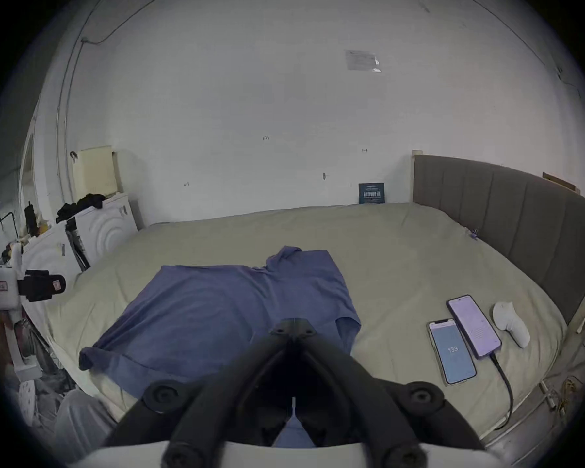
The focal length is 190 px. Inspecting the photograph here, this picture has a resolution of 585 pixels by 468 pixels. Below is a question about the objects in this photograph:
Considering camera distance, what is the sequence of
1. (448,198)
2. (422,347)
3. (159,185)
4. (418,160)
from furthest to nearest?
1. (159,185)
2. (418,160)
3. (448,198)
4. (422,347)

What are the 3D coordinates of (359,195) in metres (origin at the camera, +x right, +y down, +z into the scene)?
(0.436, -0.252, 1.148)

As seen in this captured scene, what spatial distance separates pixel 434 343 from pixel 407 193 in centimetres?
112.9

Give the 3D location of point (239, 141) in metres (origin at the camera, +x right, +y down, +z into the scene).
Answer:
(-0.340, -0.595, 1.069)

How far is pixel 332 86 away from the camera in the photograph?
888mm

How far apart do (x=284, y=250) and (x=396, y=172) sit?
0.995 m

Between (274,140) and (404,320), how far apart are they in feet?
3.662

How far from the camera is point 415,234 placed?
59.0cm

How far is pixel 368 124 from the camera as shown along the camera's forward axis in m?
0.964

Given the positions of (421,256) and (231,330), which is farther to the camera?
(421,256)

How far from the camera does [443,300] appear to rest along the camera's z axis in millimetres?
310

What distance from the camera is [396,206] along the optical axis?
948 millimetres

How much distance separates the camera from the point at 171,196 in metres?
1.244

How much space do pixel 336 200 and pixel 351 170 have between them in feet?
0.706

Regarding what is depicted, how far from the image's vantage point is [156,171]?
1170 millimetres

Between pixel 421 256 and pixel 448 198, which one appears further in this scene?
pixel 448 198

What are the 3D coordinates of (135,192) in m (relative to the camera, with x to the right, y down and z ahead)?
(-1.409, -0.383, 1.252)

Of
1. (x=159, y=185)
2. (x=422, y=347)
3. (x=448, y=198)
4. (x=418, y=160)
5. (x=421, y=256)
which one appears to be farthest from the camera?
(x=159, y=185)

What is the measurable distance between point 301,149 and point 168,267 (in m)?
0.954

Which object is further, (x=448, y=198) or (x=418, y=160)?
(x=418, y=160)

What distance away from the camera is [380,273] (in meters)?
0.442

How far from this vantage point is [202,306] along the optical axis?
40.0 cm

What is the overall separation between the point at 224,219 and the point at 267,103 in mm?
771
